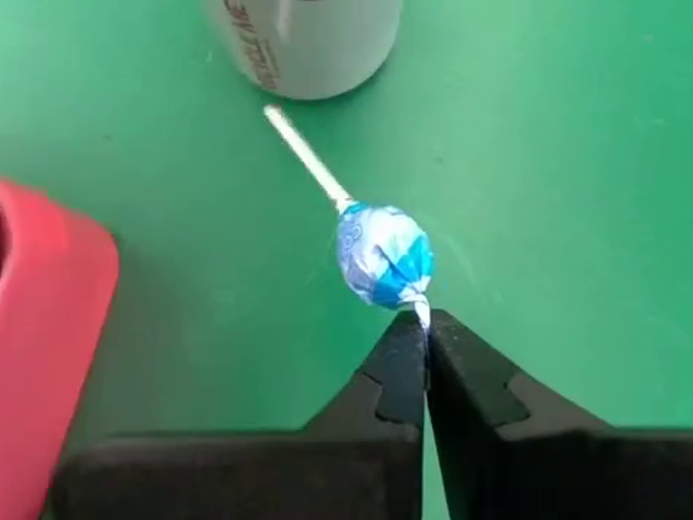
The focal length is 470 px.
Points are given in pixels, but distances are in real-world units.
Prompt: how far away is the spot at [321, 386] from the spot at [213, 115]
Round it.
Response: 11 cm.

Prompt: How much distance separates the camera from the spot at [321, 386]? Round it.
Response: 17 cm.

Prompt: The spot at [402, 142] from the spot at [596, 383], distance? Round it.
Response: 11 cm.

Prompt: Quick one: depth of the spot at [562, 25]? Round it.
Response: 17 cm.

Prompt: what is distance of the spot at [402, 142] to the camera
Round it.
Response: 17 cm.

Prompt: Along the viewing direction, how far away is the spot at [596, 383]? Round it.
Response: 17 cm.

